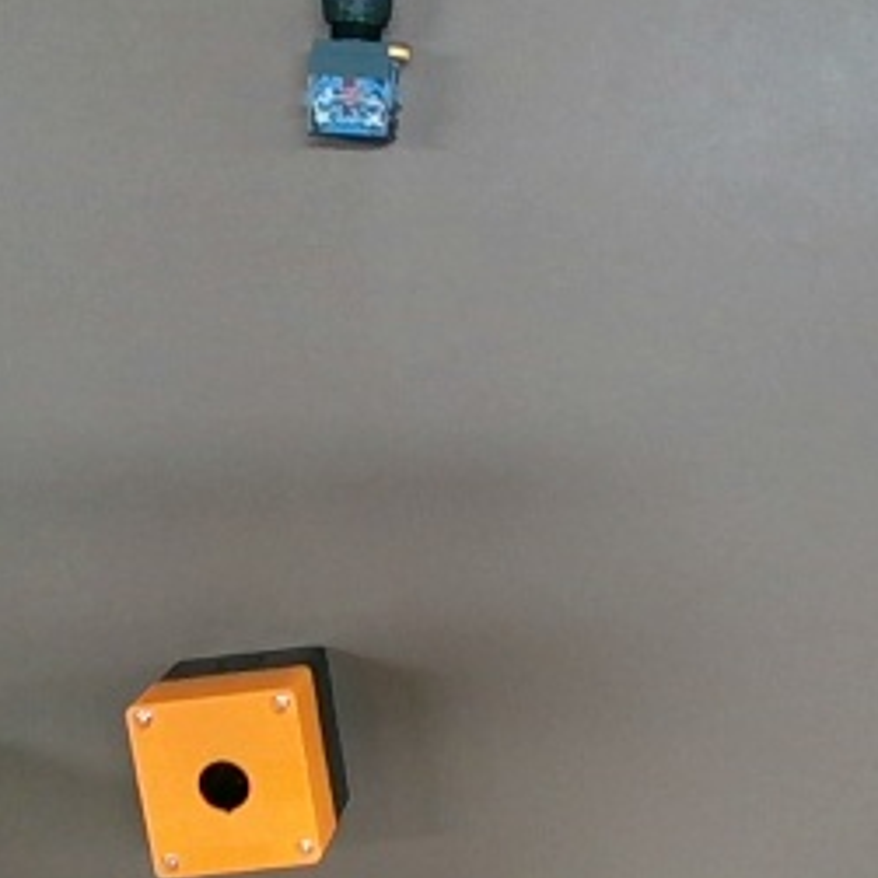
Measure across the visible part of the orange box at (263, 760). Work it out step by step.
Real size ≈ 8.7 cm
Endpoints: (137, 775), (342, 752)
Apparent size = sqrt((342 - 137)^2 + (775 - 752)^2) = 206 px
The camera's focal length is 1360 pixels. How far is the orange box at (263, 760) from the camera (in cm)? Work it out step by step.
Distance from the camera = focal length * real size / apparent size = 1360 * 8.7 / 206 = 57.4 cm
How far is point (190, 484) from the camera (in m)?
0.614
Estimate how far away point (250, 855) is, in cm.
57.5
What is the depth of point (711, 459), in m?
0.612
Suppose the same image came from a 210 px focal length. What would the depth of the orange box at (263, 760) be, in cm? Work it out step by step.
Distance from the camera = focal length * real size / apparent size = 210 * 8.7 / 206 = 8.9 cm
